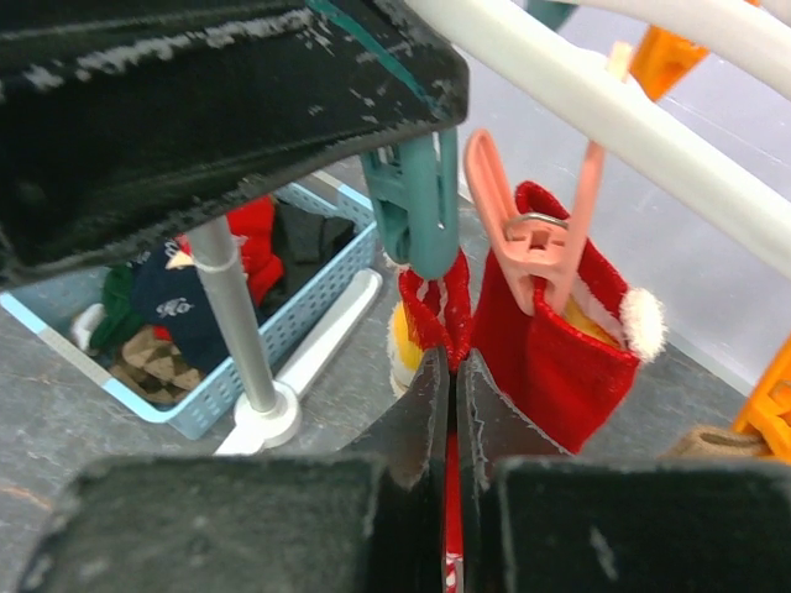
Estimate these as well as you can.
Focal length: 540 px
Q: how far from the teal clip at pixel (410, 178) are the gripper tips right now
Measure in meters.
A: 0.055 m
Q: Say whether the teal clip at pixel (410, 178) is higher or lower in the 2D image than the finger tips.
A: higher
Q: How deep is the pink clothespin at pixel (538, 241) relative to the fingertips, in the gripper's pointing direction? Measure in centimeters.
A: 1.3 cm
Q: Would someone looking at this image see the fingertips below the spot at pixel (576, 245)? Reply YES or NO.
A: YES
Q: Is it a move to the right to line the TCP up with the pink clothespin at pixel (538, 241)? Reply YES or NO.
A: YES
